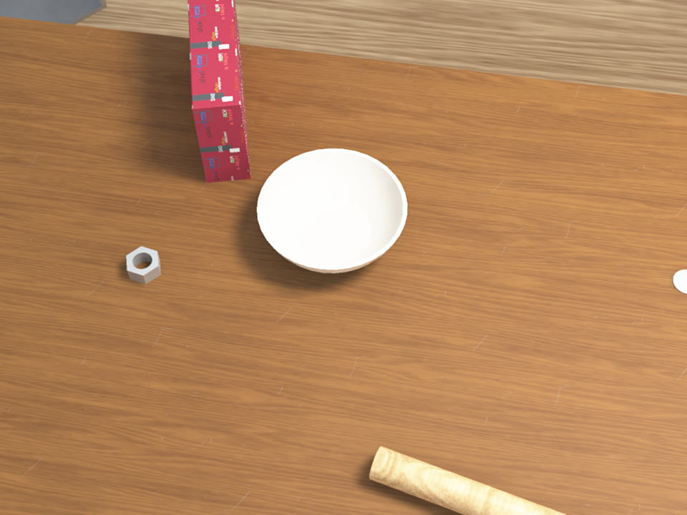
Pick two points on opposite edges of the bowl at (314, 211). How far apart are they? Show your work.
Real span ≈ 12.3 cm
Endpoints: (257, 211), (406, 211)
Span in the image = 406 − 257 = 149 px
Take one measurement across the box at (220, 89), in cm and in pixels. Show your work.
Real span ≈ 4.2 cm
Endpoints: (192, 92), (243, 88)
Span in the image = √((243 − 192)² + (92 − 88)²) = 51 px
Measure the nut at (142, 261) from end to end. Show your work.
Real span ≈ 3.1 cm
Endpoints: (141, 247), (144, 283)
Span in the image = √((144 − 141)² + (283 − 247)²) = 36 px
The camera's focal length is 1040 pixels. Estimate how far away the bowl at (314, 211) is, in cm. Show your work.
Distance = focal length × real span / span in the image = 1040 × 12.3 / 149 = 85.9 cm
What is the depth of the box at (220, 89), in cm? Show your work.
Distance = focal length × real span / span in the image = 1040 × 4.2 / 51 = 85.6 cm
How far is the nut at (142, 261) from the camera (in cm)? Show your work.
Distance = focal length × real span / span in the image = 1040 × 3.1 / 36 = 89.6 cm
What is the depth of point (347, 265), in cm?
82.6
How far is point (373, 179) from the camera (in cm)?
89.2
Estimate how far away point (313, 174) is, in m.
0.900
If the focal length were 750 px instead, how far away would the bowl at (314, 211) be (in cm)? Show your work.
Distance = focal length × real span / span in the image = 750 × 12.3 / 149 = 61.9 cm
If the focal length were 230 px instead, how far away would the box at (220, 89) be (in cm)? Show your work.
Distance = focal length × real span / span in the image = 230 × 4.2 / 51 = 18.9 cm
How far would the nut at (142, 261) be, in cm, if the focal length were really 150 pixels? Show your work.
Distance = focal length × real span / span in the image = 150 × 3.1 / 36 = 12.9 cm
